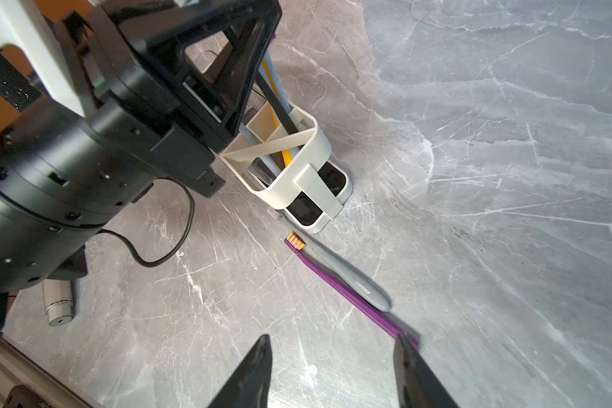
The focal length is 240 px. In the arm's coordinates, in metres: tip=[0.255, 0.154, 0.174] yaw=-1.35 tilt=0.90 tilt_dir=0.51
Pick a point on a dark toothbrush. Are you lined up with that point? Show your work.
Dark toothbrush: at (276, 104)
Going straight down, the gripper lands at: (389, 329)
Offset right in the image ≈ -0.061 m
Offset up in the image ≈ 0.159 m
Image right, in the arm's axes = (cos(yaw), sin(yaw)) = (cos(-1.35), sin(-1.35)) = (0.219, -0.976)
Image up, in the arm's axes = (-sin(yaw), cos(yaw)) = (0.976, 0.219)
Move = offset right * image right + offset up * image up = -0.061 * (0.219, -0.976) + 0.159 * (0.976, 0.219) = (0.142, 0.094) m
Target = tip + move = (0.255, 0.154) + (0.142, 0.094) = (0.397, 0.248) m
Distance to move = sqrt(0.142^2 + 0.094^2) = 0.170 m
Lined up (within 0.02 m)? 0.170 >= 0.02, so no
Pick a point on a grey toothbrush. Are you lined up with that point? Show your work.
Grey toothbrush: at (342, 275)
Going straight down, the gripper lands at: (389, 329)
Offset right in the image ≈ -0.047 m
Offset up in the image ≈ 0.048 m
Image right, in the arm's axes = (cos(yaw), sin(yaw)) = (cos(-1.35), sin(-1.35)) = (0.219, -0.976)
Image up, in the arm's axes = (-sin(yaw), cos(yaw)) = (0.976, 0.219)
Move = offset right * image right + offset up * image up = -0.047 * (0.219, -0.976) + 0.048 * (0.976, 0.219) = (0.037, 0.056) m
Target = tip + move = (0.255, 0.154) + (0.037, 0.056) = (0.292, 0.210) m
Distance to move = sqrt(0.037^2 + 0.056^2) = 0.067 m
Lined up (within 0.02 m)? 0.067 >= 0.02, so no
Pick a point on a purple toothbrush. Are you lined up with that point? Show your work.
Purple toothbrush: at (374, 314)
Going straight down, the gripper lands at: (389, 329)
Offset right in the image ≈ -0.014 m
Offset up in the image ≈ 0.012 m
Image right, in the arm's axes = (cos(yaw), sin(yaw)) = (cos(-1.35), sin(-1.35)) = (0.219, -0.976)
Image up, in the arm's axes = (-sin(yaw), cos(yaw)) = (0.976, 0.219)
Move = offset right * image right + offset up * image up = -0.014 * (0.219, -0.976) + 0.012 * (0.976, 0.219) = (0.009, 0.016) m
Target = tip + move = (0.255, 0.154) + (0.009, 0.016) = (0.264, 0.170) m
Distance to move = sqrt(0.009^2 + 0.016^2) = 0.018 m
Lined up (within 0.02 m)? 0.018 < 0.02, so yes
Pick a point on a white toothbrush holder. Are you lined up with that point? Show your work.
White toothbrush holder: at (312, 154)
Going straight down, the gripper lands at: (389, 329)
Offset right in the image ≈ -0.044 m
Offset up in the image ≈ 0.133 m
Image right, in the arm's axes = (cos(yaw), sin(yaw)) = (cos(-1.35), sin(-1.35)) = (0.219, -0.976)
Image up, in the arm's axes = (-sin(yaw), cos(yaw)) = (0.976, 0.219)
Move = offset right * image right + offset up * image up = -0.044 * (0.219, -0.976) + 0.133 * (0.976, 0.219) = (0.120, 0.072) m
Target = tip + move = (0.255, 0.154) + (0.120, 0.072) = (0.375, 0.226) m
Distance to move = sqrt(0.120^2 + 0.072^2) = 0.140 m
Lined up (within 0.02 m)? 0.140 >= 0.02, so no
